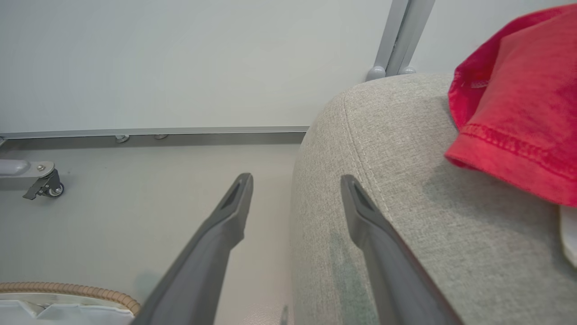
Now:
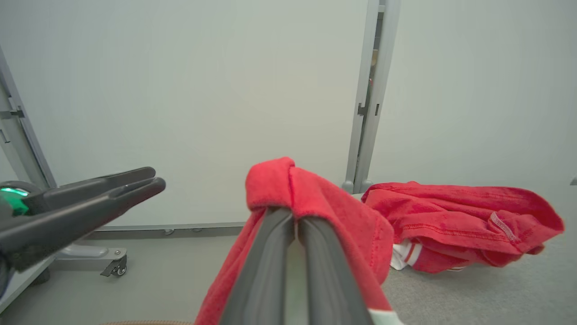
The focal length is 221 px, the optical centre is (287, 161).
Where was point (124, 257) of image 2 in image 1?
[53, 173]
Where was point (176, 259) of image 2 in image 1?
[130, 175]
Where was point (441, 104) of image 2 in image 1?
out of view
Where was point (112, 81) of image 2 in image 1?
out of view
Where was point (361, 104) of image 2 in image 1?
out of view
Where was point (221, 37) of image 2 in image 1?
out of view
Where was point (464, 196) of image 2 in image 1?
out of view
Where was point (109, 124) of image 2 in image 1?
out of view
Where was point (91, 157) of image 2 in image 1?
out of view
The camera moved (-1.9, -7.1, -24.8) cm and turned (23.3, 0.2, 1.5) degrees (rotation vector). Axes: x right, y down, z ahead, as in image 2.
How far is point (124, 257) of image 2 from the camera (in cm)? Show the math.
Same point in image 1: (53, 173)
Lens distortion: too large to triangulate
Depth ≈ 66.2 cm
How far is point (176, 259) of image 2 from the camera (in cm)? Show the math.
Same point in image 1: (130, 175)
Lens distortion: small
Without the rotation = (130, 175) rotated by (-23.3, -0.2, -1.5) degrees = (111, 278)
Parallax in x = 111 - 176 = -65 px
Pixels from centre = 111 - 287 = -176 px
Depth = (focal length × move right - pixels from centre × move ahead) / parallax = (221 × (-1.9) - (-176) × (-24.8)) / (-65) = (-419.9 - 4364.8) / (-65) = -4784.7 / (-65) = 73.6 cm
